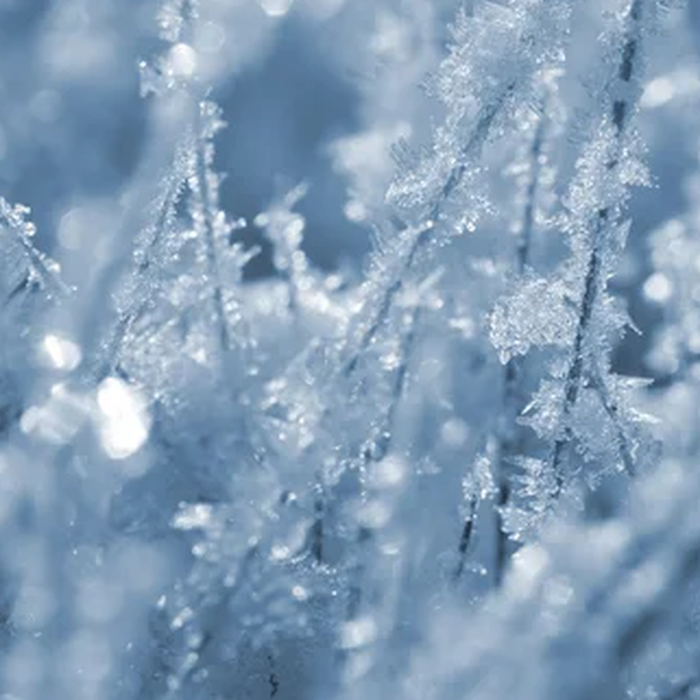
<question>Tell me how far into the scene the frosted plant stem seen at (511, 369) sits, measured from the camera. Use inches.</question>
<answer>Depth: 7.5 inches.</answer>
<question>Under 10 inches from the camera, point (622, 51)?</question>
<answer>Yes</answer>
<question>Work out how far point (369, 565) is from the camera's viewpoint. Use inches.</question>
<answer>Its depth is about 6.6 inches.</answer>
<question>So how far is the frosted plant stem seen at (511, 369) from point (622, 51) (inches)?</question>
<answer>Somewhere around 1.4 inches.</answer>
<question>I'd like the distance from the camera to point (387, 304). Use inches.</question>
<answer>Its depth is about 6.9 inches.</answer>
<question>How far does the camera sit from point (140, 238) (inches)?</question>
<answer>I'd say 7.0 inches.</answer>
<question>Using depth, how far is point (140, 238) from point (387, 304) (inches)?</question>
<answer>Roughly 0.9 inches in a straight line.</answer>
